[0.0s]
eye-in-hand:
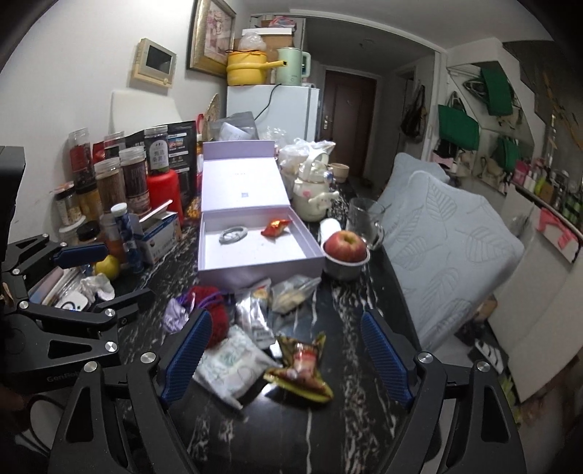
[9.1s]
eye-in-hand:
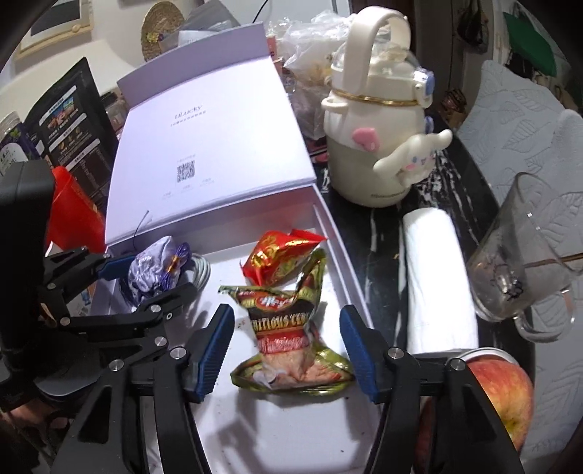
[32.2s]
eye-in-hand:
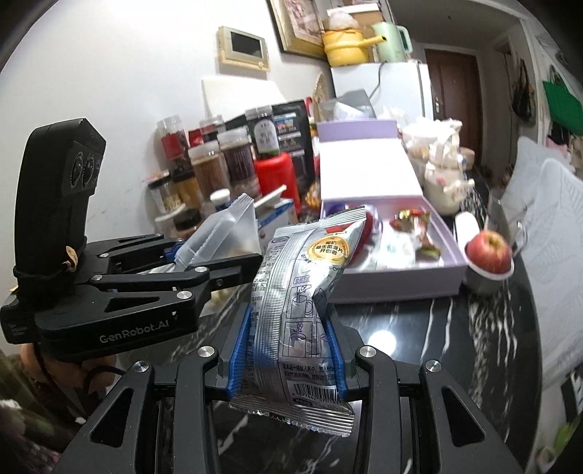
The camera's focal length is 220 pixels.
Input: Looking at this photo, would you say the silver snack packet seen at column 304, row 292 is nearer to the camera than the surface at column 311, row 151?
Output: Yes.
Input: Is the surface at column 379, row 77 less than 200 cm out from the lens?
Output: Yes.
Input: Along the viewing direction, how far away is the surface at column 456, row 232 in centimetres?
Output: 36.7
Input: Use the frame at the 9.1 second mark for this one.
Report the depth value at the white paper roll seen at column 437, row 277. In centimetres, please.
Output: 14.2
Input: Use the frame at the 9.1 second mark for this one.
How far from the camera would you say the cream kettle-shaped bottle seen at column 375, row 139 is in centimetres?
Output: 14.5
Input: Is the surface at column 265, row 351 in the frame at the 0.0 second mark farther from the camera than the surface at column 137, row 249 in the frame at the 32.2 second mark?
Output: Yes.
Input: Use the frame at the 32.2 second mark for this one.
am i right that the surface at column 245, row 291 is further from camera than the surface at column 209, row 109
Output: No.
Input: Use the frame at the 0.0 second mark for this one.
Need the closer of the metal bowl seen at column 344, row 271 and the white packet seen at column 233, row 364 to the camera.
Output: white packet
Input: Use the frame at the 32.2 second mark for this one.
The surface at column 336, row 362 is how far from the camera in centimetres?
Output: 7.3
